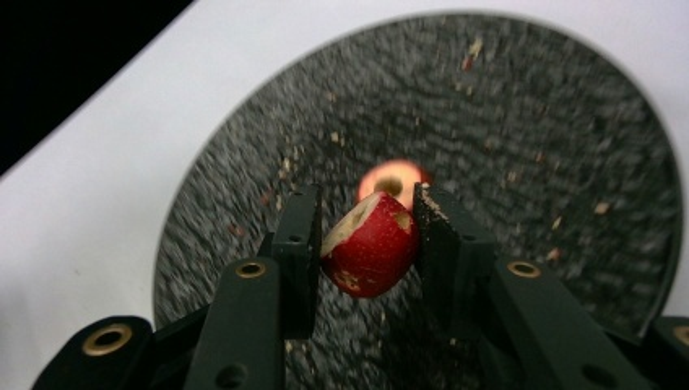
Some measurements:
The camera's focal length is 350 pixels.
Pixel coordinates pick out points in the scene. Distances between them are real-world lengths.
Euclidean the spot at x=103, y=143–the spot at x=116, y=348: 35.4 cm
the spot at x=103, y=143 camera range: 33.8 cm
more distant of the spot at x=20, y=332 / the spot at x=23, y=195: The spot at x=23, y=195
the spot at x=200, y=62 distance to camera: 34.5 cm
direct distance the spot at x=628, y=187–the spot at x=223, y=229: 16.5 cm
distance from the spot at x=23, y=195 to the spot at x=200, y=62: 22.0 cm
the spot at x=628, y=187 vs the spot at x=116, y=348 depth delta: 5.1 cm
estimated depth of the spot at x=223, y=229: 17.9 cm
